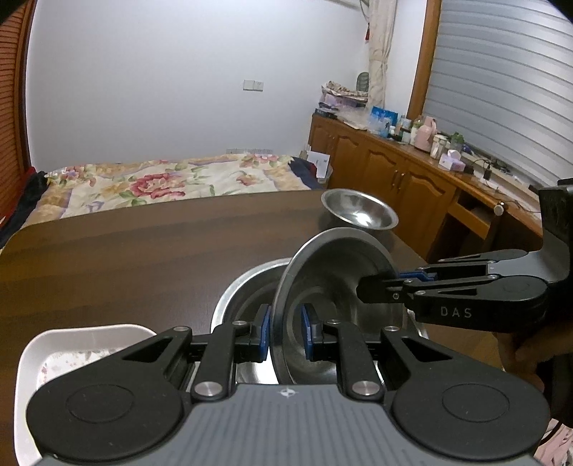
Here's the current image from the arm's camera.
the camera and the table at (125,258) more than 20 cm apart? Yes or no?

Yes

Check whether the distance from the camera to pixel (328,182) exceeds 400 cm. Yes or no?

No

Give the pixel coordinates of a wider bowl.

(247,290)

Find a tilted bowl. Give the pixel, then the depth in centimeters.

(333,287), 20.8 cm

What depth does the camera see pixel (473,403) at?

4.4 cm

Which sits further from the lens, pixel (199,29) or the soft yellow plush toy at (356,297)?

I don't see the soft yellow plush toy anywhere in the frame.

